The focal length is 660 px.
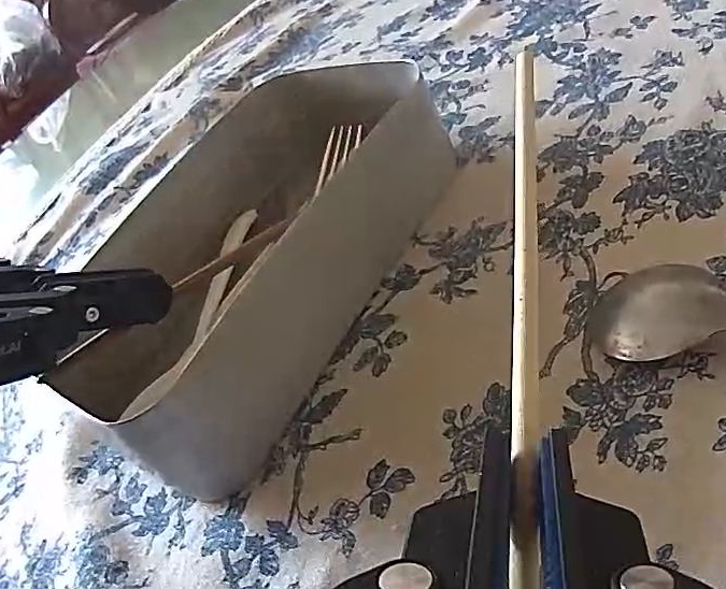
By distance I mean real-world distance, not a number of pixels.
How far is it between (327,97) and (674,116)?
0.593ft

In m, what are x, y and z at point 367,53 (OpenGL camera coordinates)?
(-0.002, 0.179, -0.476)

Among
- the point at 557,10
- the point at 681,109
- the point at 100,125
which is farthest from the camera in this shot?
the point at 100,125

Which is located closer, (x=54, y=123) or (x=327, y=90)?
(x=327, y=90)

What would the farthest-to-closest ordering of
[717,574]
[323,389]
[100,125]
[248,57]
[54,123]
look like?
[54,123], [100,125], [248,57], [323,389], [717,574]

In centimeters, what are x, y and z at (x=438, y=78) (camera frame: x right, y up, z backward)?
(4.3, 13.4, -39.5)

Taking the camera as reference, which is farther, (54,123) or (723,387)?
(54,123)

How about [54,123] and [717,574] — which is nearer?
[717,574]

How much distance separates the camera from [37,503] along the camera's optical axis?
0.29 meters

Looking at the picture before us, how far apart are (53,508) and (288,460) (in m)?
0.14

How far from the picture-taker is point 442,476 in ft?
0.67

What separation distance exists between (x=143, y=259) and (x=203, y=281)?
35mm

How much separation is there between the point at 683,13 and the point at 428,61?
16.6 centimetres

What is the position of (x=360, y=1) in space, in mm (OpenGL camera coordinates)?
(-12, 272, -580)

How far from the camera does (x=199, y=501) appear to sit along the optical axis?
9.58 inches

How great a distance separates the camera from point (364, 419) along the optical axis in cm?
23.5

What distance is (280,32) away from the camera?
0.58 meters

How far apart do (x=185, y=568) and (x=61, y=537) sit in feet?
0.27

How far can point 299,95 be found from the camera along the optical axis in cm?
35.8

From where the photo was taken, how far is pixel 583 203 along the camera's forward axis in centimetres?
26.2

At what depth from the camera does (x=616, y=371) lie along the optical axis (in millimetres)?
201

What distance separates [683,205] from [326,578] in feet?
0.62

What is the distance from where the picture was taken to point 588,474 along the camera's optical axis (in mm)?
182
